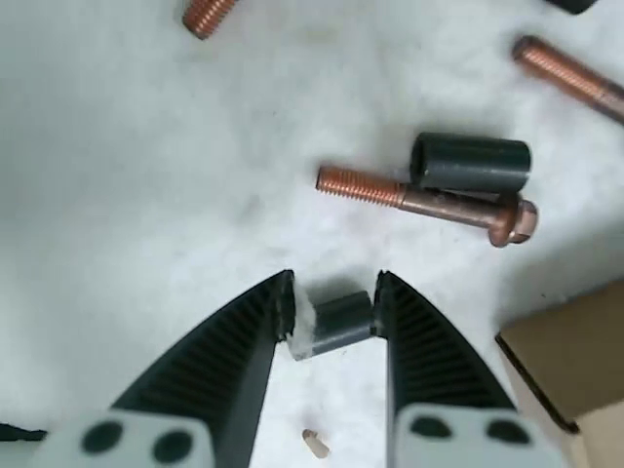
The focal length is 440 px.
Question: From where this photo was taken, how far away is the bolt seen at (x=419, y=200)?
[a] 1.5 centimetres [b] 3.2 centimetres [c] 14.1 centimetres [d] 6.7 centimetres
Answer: c

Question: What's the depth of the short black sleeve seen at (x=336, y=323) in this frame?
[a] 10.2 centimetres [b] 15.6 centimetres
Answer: b

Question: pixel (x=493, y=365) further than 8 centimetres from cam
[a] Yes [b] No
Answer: a

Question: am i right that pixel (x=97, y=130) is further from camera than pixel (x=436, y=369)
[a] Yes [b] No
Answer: a

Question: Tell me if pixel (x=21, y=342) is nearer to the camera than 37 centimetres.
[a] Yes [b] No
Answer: a

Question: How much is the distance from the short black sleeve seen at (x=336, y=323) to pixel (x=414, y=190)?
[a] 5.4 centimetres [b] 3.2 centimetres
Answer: a

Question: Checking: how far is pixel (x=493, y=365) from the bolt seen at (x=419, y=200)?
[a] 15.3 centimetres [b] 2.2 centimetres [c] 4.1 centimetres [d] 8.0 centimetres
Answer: d

